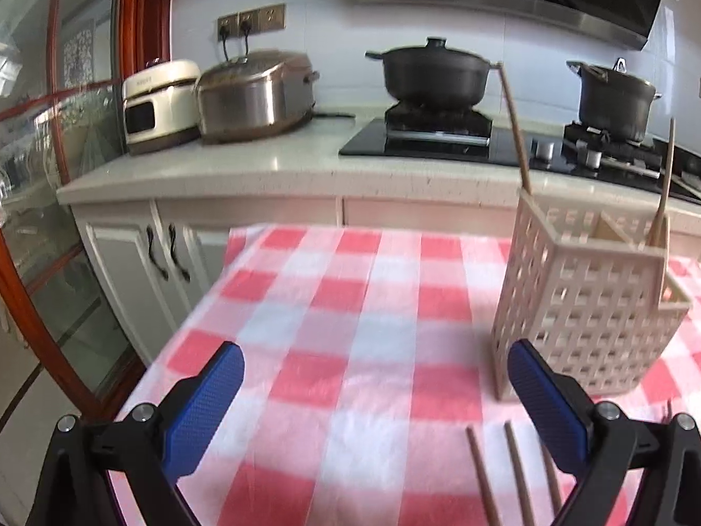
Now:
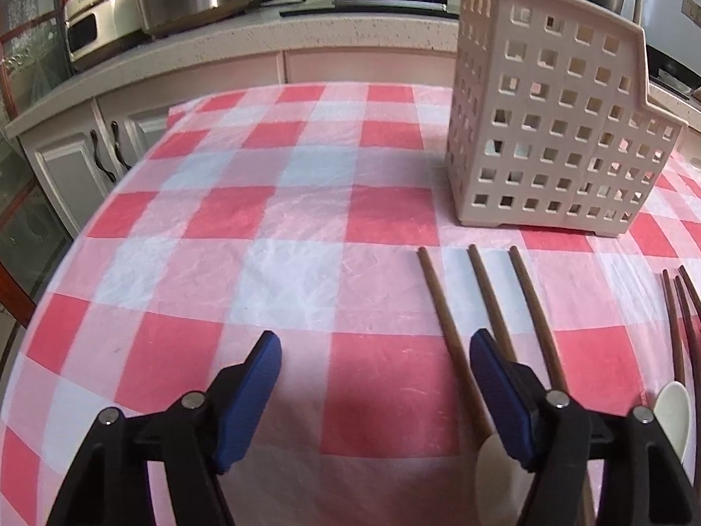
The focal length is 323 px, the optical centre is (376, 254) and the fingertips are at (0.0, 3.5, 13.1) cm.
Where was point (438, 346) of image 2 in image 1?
[477, 502]
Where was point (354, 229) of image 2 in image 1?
[417, 407]
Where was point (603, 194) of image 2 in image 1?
[615, 370]
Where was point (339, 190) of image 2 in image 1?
[403, 367]
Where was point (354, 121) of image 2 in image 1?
[410, 285]
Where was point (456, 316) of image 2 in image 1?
[492, 479]
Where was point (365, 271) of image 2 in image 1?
[426, 446]
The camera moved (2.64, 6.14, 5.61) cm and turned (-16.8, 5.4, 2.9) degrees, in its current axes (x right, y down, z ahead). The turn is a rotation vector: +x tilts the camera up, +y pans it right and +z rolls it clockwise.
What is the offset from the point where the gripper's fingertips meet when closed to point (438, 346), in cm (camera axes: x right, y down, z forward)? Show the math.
In image 1: (477, 502)
Lens distortion: too large to triangulate
Depth by eye ≈ 14.5 cm
Right of the camera ≈ 2.9 cm
Down from the camera ≈ 4.3 cm
Offset = (right, down, depth) - fingertips = (2.9, 4.3, 14.5) - (0.0, 3.5, 13.1) = (2.9, 0.8, 1.4) cm
If I closed now, would that point be between the fingertips? maybe
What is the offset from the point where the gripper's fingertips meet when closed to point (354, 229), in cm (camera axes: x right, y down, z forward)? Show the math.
In image 1: (417, 407)
Lens distortion: too large to triangulate
Depth by eye ≈ 19.7 cm
Right of the camera = (x - centre x) × depth / focal length = (354 - 376) × 19.7 / 323 = -1.3 cm
Down from the camera = (y - centre y) × depth / focal length = (229 - 254) × 19.7 / 323 = -1.5 cm
Offset = (right, down, depth) - fingertips = (-1.3, -1.5, 19.7) - (0.0, 3.5, 13.1) = (-1.3, -5.0, 6.6) cm
If I closed now, would that point be between the fingertips? no
